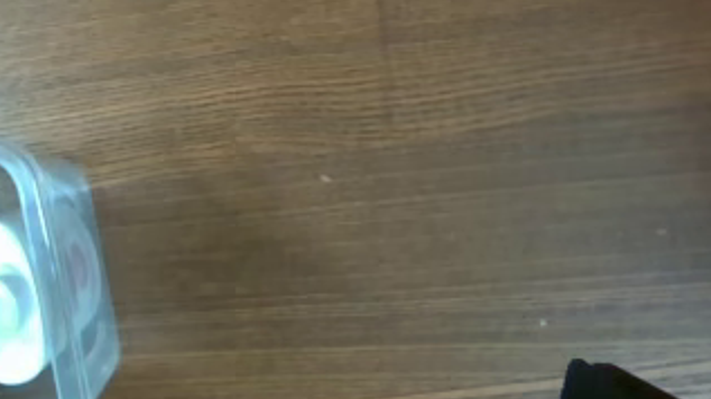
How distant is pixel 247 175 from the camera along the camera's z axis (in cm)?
34.9

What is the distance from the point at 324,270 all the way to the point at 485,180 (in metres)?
0.087

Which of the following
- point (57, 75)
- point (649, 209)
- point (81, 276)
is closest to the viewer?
point (81, 276)

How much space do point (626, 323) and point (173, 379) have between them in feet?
0.702

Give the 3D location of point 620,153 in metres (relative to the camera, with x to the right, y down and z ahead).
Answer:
(0.119, -0.023, 0.360)

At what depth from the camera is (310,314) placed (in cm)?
35.7

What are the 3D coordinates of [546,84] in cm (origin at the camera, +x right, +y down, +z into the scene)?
(8.7, -5.5, 35.4)

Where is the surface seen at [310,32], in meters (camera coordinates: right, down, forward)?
(-0.022, -0.080, 0.345)

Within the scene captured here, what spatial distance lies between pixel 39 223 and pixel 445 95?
19.5 centimetres

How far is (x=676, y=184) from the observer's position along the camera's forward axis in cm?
36.3

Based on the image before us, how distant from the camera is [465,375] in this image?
0.365 m

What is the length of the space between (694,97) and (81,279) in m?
0.290

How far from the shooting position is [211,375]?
0.357m

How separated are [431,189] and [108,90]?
163 mm

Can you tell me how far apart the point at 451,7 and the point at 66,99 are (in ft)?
0.629

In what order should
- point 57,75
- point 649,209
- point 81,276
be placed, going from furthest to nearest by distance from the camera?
point 649,209 → point 57,75 → point 81,276

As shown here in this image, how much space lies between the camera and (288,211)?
35.2 cm

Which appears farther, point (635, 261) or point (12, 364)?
point (635, 261)

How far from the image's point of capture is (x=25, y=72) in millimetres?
337

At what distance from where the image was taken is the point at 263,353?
35.7 centimetres

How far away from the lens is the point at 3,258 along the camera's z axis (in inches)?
11.82

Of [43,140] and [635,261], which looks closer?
[43,140]

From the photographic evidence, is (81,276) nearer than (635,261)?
Yes
